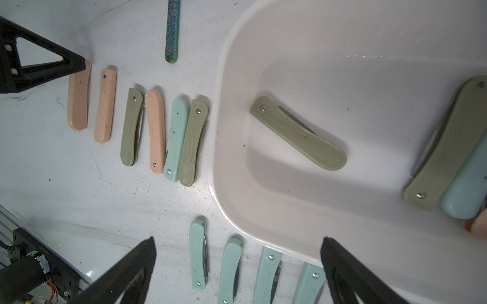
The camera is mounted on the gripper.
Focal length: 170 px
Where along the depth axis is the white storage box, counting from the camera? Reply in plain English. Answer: The scene depth at the white storage box is 0.134 metres.
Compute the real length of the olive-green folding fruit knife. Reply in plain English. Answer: At its longest, the olive-green folding fruit knife measures roughly 0.104 metres.
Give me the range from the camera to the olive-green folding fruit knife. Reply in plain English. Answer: The olive-green folding fruit knife is at a depth of 0.169 metres.
